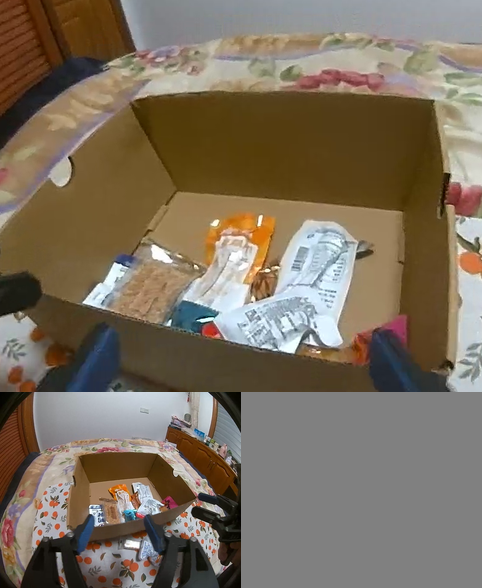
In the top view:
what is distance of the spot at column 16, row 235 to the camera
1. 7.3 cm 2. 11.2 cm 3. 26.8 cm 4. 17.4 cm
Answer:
3.
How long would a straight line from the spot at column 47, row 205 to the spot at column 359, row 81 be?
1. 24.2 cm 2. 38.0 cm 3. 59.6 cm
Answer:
3.
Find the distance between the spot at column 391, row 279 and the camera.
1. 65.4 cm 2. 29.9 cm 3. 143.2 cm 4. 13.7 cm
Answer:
2.
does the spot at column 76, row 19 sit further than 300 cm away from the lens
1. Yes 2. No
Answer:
2.
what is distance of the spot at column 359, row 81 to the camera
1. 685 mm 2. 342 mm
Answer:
1.
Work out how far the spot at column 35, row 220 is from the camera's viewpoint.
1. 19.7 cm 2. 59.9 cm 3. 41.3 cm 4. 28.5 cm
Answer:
4.
